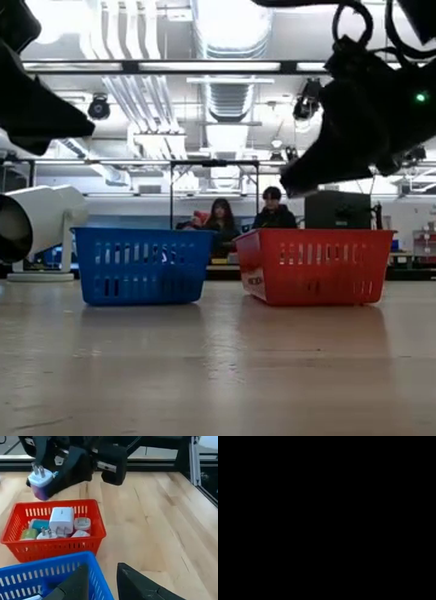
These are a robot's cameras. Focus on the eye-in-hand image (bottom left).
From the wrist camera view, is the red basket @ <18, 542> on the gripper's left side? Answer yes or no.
yes

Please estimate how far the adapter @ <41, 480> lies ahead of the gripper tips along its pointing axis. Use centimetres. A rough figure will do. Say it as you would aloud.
sixteen centimetres

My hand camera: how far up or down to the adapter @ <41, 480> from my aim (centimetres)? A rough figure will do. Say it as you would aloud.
up by four centimetres

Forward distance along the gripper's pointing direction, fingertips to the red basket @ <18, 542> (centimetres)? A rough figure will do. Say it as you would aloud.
fifteen centimetres

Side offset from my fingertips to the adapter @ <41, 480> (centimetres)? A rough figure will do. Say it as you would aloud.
left by seven centimetres

